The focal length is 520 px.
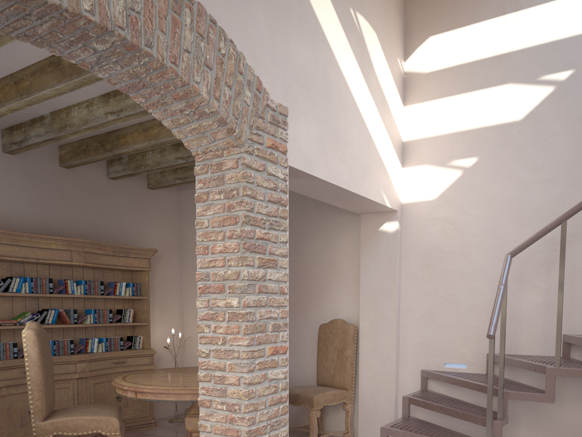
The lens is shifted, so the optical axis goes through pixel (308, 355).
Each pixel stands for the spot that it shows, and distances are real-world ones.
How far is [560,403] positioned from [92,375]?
4.28 meters

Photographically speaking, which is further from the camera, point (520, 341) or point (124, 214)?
point (124, 214)

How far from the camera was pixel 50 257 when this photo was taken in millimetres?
4701

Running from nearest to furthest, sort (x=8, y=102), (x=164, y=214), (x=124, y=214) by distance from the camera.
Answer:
(x=8, y=102) → (x=124, y=214) → (x=164, y=214)

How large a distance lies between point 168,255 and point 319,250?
2.01m

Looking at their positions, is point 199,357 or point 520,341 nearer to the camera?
point 199,357

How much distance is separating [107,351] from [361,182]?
3.10 metres

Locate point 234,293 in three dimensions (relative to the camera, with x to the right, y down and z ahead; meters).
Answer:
(-0.43, -0.37, 3.01)

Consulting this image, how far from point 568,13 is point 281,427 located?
388cm

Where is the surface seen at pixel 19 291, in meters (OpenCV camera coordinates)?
(-2.55, -0.57, 4.55)

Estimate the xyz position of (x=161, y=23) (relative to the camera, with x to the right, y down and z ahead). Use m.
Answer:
(-0.67, -1.52, 2.35)

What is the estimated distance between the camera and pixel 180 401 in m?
3.85

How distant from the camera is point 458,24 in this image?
175 inches

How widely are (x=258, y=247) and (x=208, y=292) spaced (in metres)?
0.41

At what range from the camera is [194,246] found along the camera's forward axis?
248 inches

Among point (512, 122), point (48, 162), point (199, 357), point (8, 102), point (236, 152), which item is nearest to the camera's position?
point (236, 152)

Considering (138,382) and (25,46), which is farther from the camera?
(138,382)

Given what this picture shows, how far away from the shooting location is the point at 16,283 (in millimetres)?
4522

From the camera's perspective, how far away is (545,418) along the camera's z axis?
4.31 meters

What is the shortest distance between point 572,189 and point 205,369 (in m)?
3.19

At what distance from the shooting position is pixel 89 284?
5124mm

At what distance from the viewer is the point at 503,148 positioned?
4.33 metres

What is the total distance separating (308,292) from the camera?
5.47 metres
